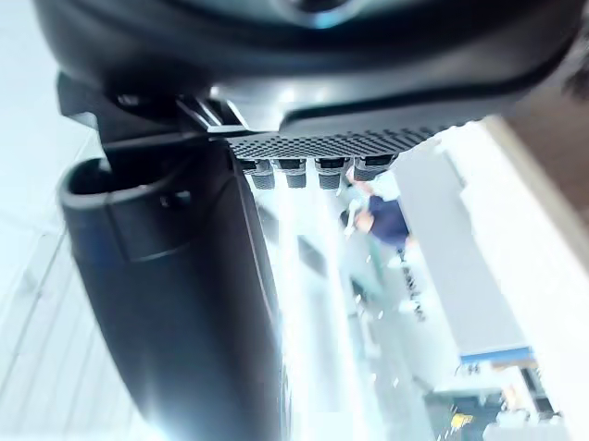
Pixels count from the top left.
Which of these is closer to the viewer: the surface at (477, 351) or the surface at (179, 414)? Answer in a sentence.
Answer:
Comparing the surface at (477, 351) and the surface at (179, 414), the smaller distance from the camera belongs to the surface at (179, 414).
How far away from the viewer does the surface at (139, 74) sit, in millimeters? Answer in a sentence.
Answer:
From where the picture was taken, the surface at (139, 74) is about 50 millimeters away.
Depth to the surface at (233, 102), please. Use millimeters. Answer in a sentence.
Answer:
The surface at (233, 102) lies at roughly 58 millimeters from the camera.
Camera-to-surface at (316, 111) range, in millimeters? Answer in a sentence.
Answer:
The image puts the surface at (316, 111) at a depth of 60 millimeters.
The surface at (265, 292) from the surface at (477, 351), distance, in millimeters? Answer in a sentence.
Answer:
The distance separating the surface at (265, 292) and the surface at (477, 351) is roughly 1197 millimeters.
